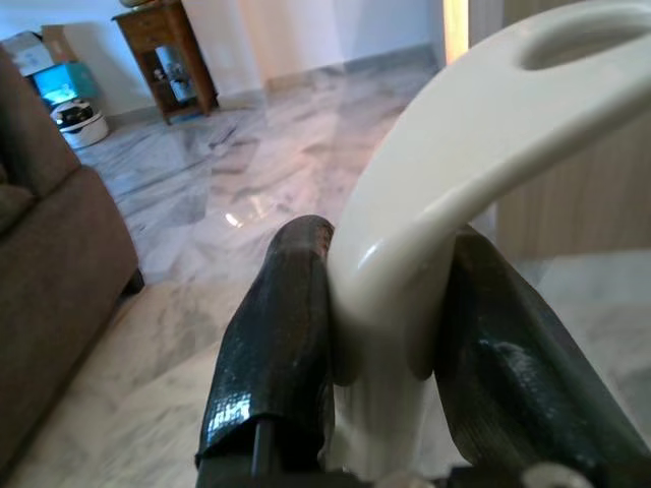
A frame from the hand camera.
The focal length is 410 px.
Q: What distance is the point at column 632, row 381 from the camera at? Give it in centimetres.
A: 82.3 centimetres
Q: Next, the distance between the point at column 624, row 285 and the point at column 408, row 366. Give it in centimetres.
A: 110.5 centimetres
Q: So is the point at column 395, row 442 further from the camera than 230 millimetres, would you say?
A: No
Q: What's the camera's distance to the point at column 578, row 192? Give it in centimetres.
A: 92.9 centimetres
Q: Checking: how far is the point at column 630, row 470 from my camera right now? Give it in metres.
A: 0.068 metres
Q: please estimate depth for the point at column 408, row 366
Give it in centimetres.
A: 7.3 centimetres
